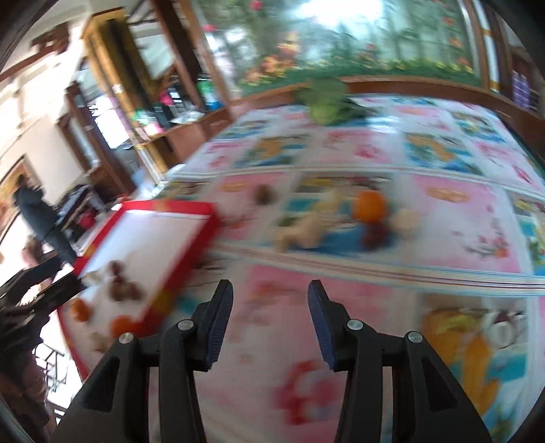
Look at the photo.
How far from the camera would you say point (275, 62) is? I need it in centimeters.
Around 99.0cm
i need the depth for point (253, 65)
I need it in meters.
Around 1.061m
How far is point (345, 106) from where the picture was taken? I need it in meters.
Around 0.337m
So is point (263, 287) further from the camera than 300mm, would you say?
No
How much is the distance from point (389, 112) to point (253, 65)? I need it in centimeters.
Around 115.0cm
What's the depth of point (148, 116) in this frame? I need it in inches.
Around 57.6in
